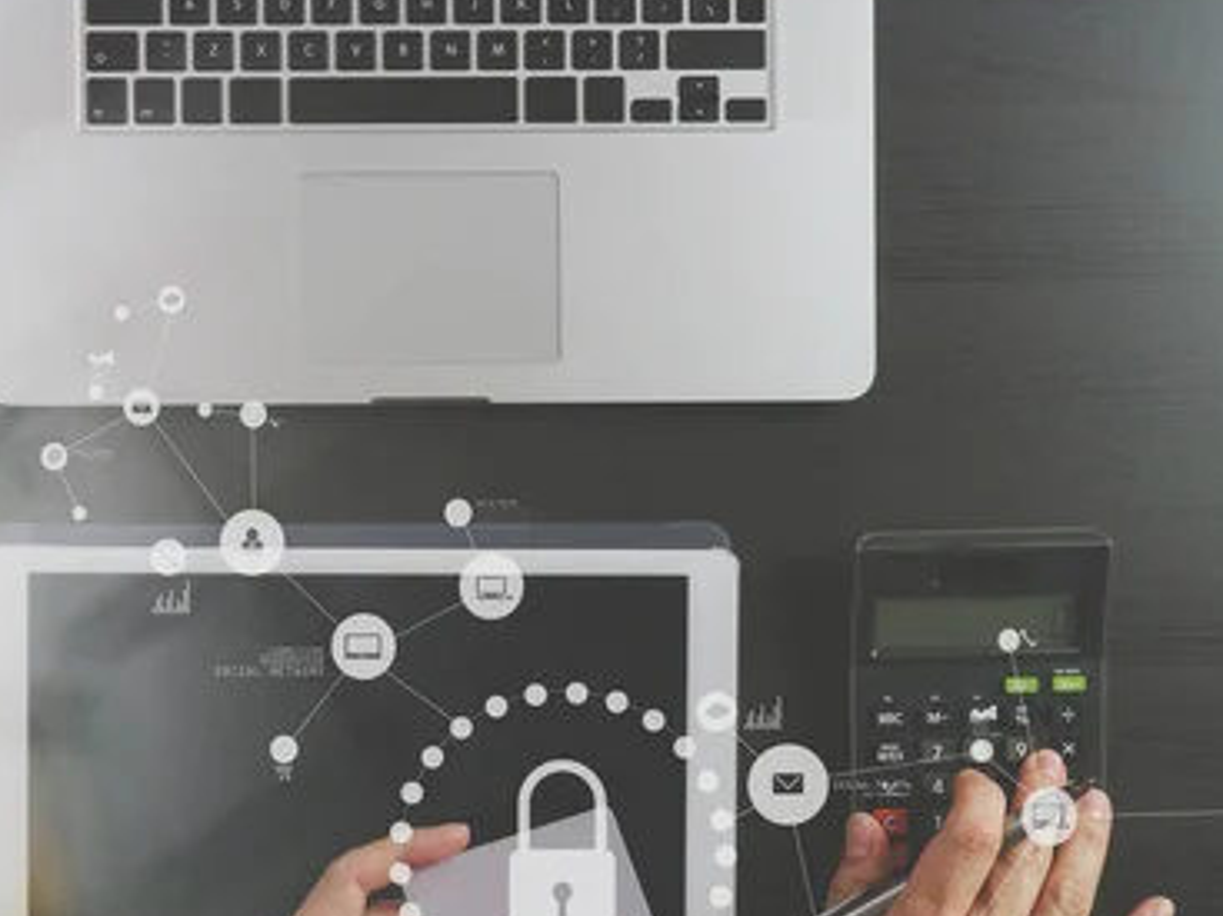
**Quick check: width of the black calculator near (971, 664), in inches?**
4.7 in

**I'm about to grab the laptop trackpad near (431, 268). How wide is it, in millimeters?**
102 mm

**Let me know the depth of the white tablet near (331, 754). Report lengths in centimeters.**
102.0 cm

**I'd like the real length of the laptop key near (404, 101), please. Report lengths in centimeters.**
9.1 cm

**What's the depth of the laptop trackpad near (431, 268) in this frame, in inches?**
39.3 in

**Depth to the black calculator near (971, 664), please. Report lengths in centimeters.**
100.7 cm

